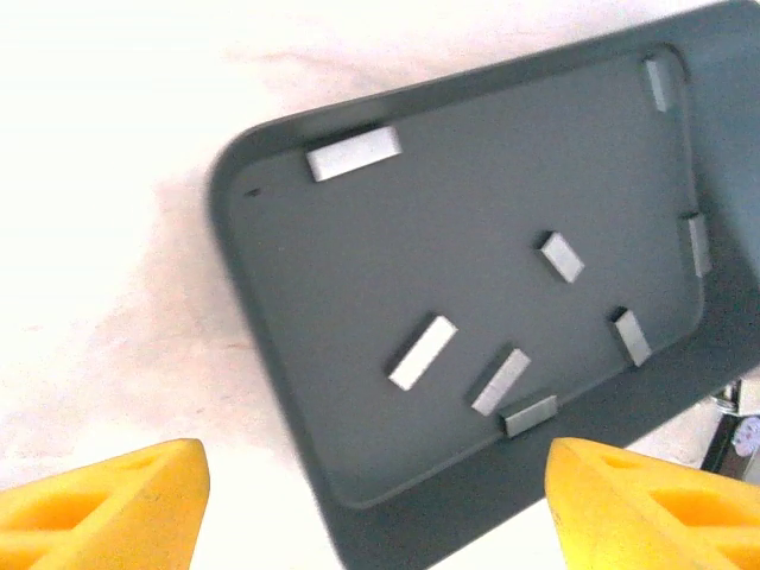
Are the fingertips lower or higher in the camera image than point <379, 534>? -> In the camera image, the fingertips appear higher than point <379, 534>.
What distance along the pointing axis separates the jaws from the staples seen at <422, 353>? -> 11.3 centimeters more.
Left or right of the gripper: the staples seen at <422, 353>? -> Hmm, right.
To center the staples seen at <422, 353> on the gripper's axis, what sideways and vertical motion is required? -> Shift 2.2 centimeters right and 5.0 centimeters down.
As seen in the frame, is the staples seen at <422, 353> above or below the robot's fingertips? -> In the frame, the staples seen at <422, 353> is above the robot's fingertips.
